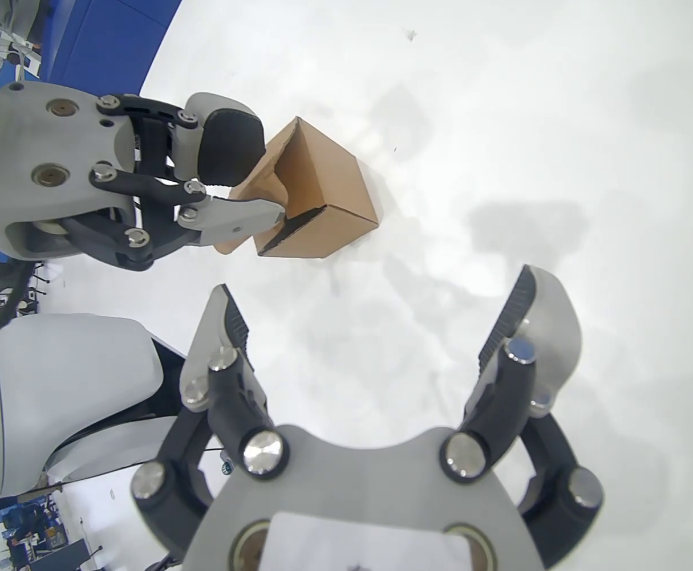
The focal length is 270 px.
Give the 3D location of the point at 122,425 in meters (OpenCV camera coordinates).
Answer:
(-0.334, 0.210, 0.416)

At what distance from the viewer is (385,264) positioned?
25.4 centimetres

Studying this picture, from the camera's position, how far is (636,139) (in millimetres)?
149

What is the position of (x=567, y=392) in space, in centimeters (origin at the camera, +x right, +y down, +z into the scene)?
(15.4, 7.4, 18.1)

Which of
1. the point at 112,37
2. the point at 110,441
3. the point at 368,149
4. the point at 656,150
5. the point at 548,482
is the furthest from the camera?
the point at 112,37

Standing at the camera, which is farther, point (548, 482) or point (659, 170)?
point (659, 170)

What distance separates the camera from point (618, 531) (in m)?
0.165

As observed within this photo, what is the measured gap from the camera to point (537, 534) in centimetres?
5.5

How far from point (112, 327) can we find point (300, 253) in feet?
1.347

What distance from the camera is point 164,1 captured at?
65.0 cm

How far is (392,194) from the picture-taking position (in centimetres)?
24.6

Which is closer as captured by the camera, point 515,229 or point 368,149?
point 515,229

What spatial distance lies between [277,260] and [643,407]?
340mm

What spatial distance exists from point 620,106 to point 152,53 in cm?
111.1

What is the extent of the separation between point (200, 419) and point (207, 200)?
0.323 feet

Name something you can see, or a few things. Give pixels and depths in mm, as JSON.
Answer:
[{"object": "table", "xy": [501, 122], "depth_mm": 193}]

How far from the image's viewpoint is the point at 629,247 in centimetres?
15.7

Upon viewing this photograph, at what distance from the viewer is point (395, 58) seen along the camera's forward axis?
237mm
